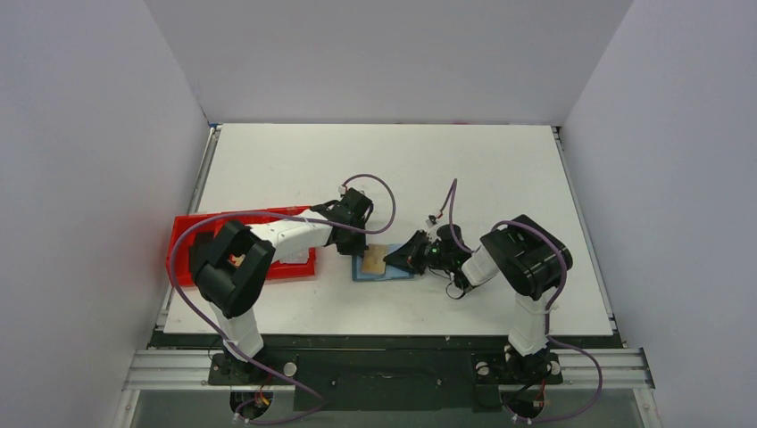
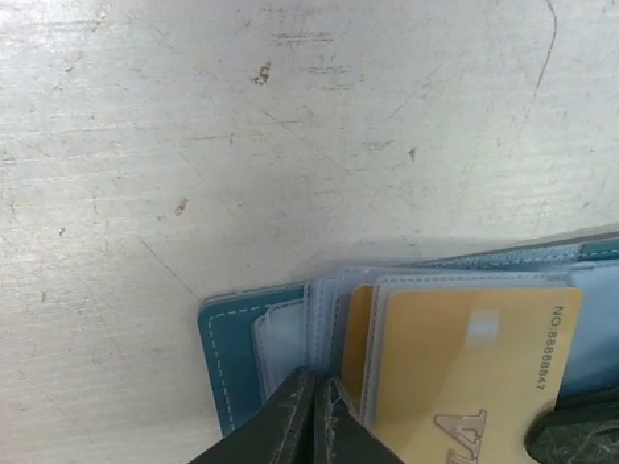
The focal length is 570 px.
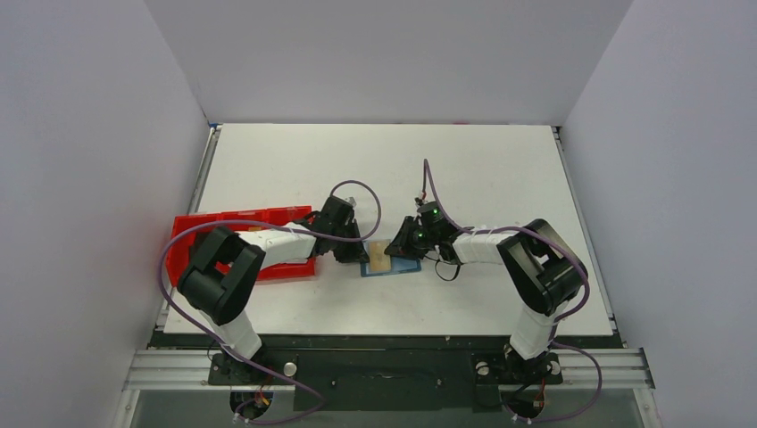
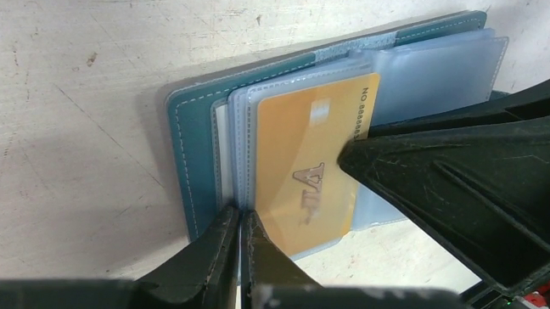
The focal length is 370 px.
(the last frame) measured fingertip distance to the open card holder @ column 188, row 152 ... 36 mm.
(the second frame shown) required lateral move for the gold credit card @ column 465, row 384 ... Right.
